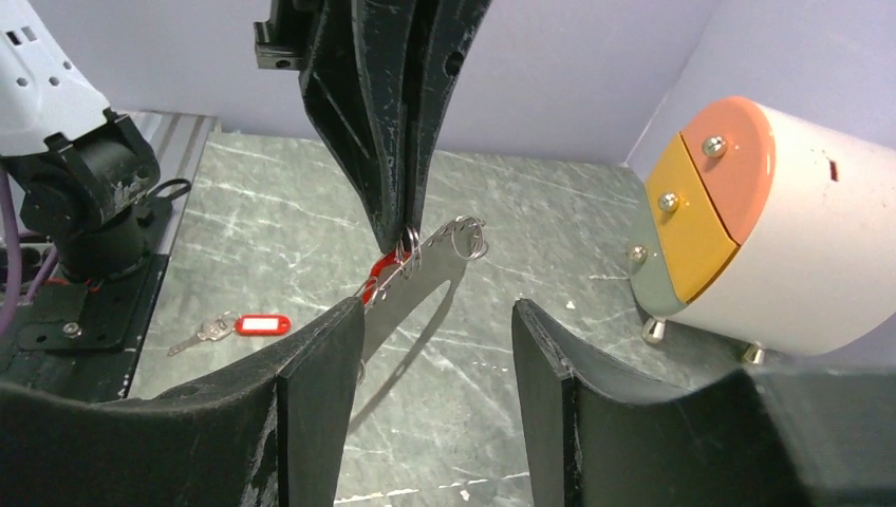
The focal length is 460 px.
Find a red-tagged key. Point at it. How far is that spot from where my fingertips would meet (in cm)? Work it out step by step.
Where the fingertips would meet: pixel (438, 309), depth: about 14.9 cm
Red-tagged key: pixel (253, 324), depth: about 42.5 cm
Ahead = object depth - fingertip depth = 42.5 - 14.9 = 27.6 cm
Right of the fingertips: about -18.3 cm
Down from the fingertips: about 5.0 cm
Distance = sqrt(ahead^2 + right^2 + down^2) = sqrt(27.6^2 + (-18.3)^2 + 5.0^2) = 33.5 cm
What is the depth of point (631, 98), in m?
0.786
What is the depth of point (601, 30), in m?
0.686
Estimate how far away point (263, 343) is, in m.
0.416
